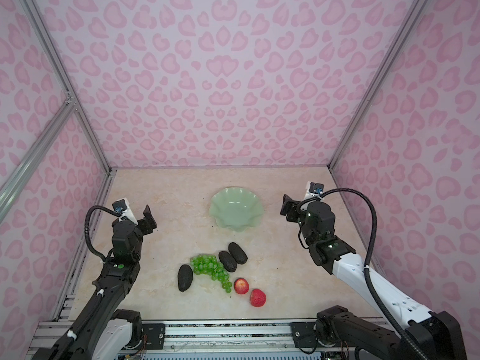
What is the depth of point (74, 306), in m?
0.82
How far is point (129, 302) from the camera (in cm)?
83.5
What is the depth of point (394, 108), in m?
0.86
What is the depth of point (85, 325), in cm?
45.7
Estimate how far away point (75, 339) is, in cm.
43.2
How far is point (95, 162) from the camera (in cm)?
116.9
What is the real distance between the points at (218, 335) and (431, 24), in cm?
116.8
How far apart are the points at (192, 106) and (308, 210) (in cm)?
65.3
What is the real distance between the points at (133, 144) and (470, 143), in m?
1.19
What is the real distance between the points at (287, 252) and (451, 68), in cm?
74.9
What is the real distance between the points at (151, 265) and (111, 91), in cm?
71.7
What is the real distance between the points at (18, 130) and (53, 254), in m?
0.45
